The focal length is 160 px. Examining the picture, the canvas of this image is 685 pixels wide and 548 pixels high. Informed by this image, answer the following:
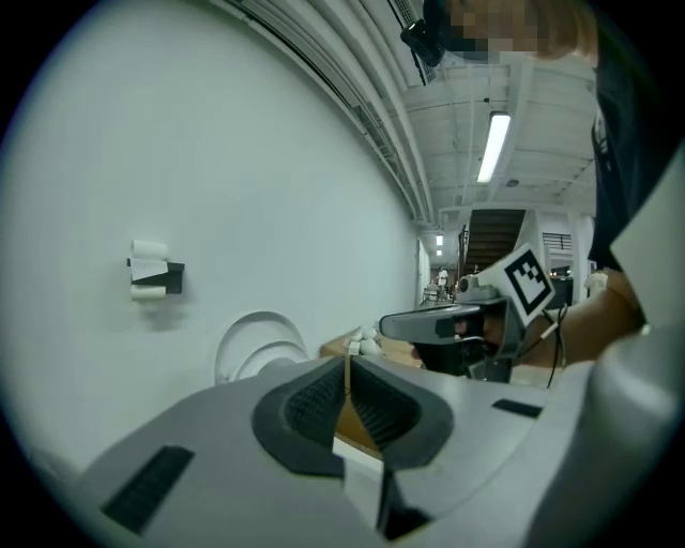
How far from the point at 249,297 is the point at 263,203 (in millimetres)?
414

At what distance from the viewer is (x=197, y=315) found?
0.440 metres

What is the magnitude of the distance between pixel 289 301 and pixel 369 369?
77.2 cm

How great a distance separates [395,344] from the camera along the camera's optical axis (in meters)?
1.110

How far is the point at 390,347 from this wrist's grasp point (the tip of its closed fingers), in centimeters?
108.7

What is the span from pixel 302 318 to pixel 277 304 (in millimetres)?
189

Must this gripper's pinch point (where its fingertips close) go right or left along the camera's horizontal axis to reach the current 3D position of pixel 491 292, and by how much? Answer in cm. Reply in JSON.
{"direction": "right", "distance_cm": 14.5}

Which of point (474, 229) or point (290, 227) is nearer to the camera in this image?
point (290, 227)

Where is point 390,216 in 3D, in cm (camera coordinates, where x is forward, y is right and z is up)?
(211.2, 60.9, 80.2)

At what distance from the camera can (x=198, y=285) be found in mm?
446

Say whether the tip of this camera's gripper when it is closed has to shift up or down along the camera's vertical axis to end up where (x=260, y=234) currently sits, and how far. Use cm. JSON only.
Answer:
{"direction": "up", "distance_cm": 22.8}

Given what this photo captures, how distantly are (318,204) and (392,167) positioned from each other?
1.533 m

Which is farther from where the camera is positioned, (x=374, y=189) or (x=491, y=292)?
(x=374, y=189)

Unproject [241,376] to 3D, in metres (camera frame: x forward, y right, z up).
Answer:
(0.328, -0.265, -0.258)

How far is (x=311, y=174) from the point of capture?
2.881 feet

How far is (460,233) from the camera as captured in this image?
3917mm

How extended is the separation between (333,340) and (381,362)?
1.085m

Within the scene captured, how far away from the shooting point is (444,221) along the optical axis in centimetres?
343.0

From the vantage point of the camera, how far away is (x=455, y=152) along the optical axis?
1.649 metres

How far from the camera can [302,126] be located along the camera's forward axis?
0.765 meters

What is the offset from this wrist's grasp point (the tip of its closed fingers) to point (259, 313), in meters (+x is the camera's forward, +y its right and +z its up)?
(0.356, -0.279, -0.067)

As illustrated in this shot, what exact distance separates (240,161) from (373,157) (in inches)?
64.10

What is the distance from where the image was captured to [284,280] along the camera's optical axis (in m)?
0.762

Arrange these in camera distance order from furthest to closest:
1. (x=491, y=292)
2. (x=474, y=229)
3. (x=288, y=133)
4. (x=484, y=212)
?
(x=474, y=229) → (x=484, y=212) → (x=288, y=133) → (x=491, y=292)

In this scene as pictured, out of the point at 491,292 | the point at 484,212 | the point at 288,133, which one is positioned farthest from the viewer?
the point at 484,212

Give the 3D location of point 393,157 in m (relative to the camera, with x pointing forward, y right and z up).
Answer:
(1.717, 0.592, 1.464)

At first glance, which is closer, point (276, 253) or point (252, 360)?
point (252, 360)
